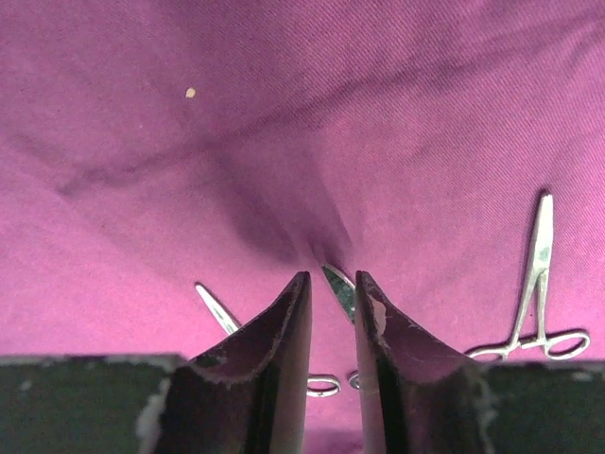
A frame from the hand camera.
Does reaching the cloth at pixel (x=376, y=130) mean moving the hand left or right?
right

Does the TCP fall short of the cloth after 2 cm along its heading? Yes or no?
no

